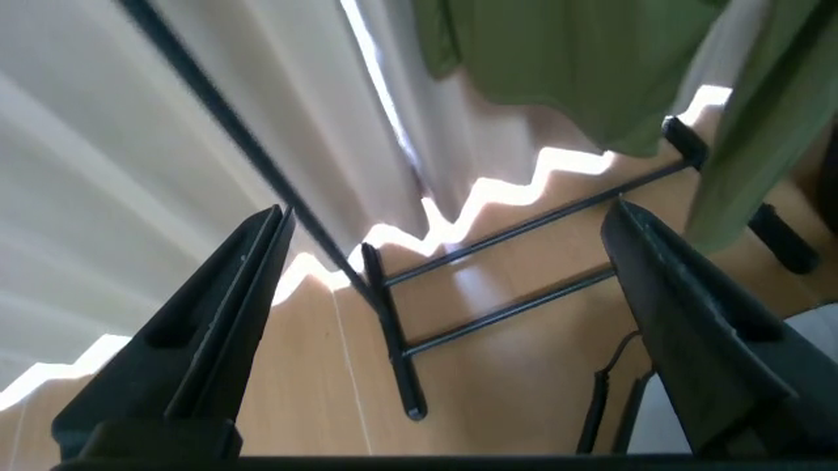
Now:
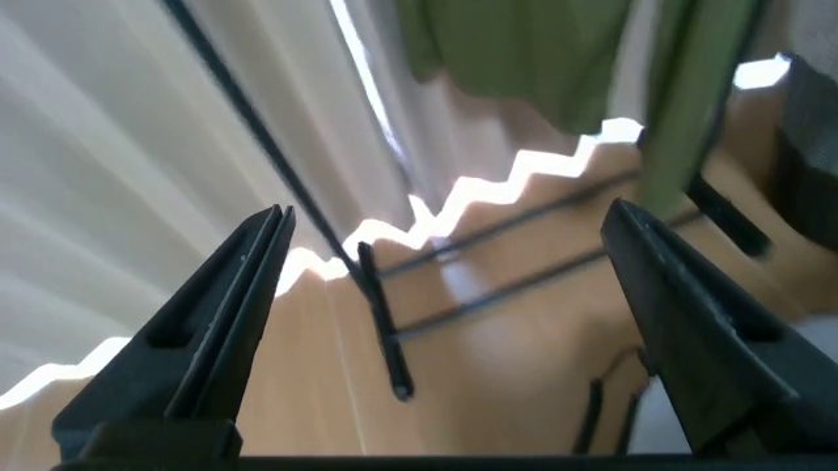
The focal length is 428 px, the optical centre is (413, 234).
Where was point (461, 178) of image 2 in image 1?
[480, 180]
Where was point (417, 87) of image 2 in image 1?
[431, 83]
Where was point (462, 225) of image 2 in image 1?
[477, 229]
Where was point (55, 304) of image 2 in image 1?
[42, 314]
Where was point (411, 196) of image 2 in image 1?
[425, 200]
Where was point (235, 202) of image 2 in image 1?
[231, 208]
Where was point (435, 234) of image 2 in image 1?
[448, 240]
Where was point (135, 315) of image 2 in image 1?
[128, 320]
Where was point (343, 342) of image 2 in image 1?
[351, 354]
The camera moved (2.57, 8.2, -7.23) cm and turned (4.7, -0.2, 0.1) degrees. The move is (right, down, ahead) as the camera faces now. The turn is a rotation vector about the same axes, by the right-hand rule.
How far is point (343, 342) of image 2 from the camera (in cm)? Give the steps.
Same point in image 1: (351, 354)
Lens distortion: small
Without the rotation = (351, 354) rotated by (-4.7, 0.2, -0.1) degrees = (351, 393)
Shift in y = 393 - 342 = 51 px
Pixels from centre = 393 - 234 = 159 px
Depth = (focal length * move down - pixels from centre * move ahead) / shift = (428 * 8.2 - 159 * (-7.23)) / 51 = (3509.6 - (-1149.57)) / 51 = 4659.17 / 51 = 91.4 cm
